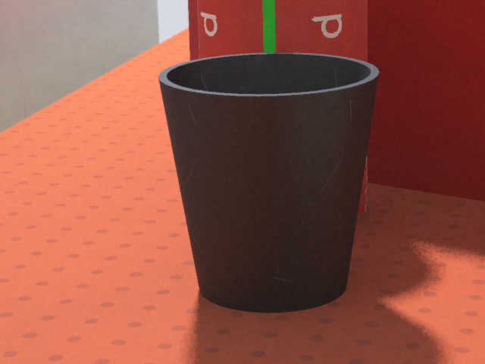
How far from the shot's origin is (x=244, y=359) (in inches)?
17.38

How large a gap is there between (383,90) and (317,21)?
3.86 inches

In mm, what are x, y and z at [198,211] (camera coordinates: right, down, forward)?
(-16, 11, 479)

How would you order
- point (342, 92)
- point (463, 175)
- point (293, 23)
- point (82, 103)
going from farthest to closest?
point (82, 103), point (463, 175), point (293, 23), point (342, 92)

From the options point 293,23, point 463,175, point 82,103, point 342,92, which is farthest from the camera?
point 82,103

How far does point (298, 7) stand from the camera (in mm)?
534

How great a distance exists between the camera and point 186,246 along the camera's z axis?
557 millimetres

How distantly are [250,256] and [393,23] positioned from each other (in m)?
0.186

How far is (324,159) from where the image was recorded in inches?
18.18

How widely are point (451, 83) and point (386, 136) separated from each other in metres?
0.045

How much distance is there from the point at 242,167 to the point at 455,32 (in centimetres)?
18.0

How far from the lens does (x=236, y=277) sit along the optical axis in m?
0.479

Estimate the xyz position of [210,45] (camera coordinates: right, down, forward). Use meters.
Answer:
(-0.014, -0.058, 0.555)

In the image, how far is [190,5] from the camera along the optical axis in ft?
2.232

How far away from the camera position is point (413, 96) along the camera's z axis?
0.617 meters

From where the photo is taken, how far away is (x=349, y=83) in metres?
0.505

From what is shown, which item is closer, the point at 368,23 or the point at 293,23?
the point at 293,23

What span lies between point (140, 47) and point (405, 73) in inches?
30.54

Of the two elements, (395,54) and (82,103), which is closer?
(395,54)

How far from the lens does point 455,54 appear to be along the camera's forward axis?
0.599 metres

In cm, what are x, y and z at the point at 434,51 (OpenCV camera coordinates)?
(8.9, -6.1, 60.5)

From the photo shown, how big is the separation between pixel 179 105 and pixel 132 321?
0.265 ft
